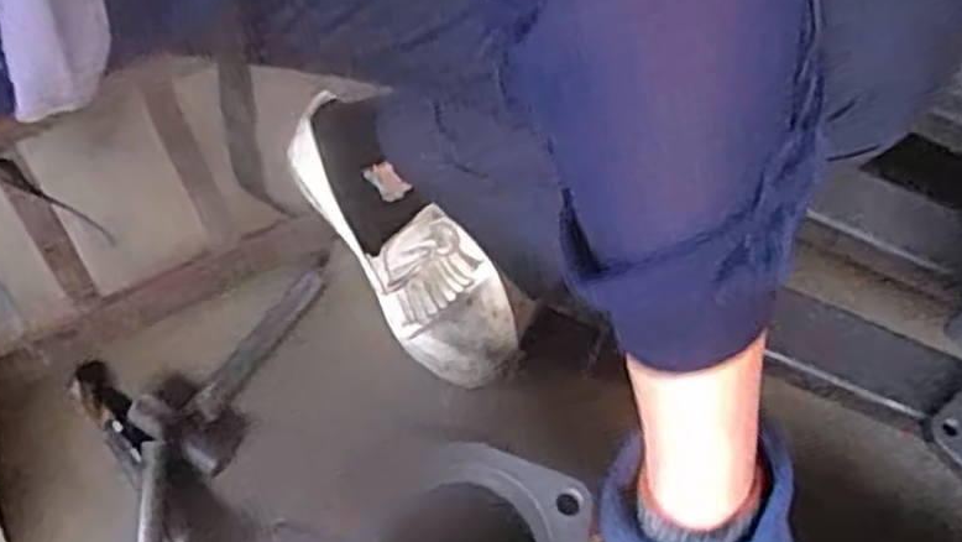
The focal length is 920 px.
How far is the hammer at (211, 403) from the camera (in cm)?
66.8
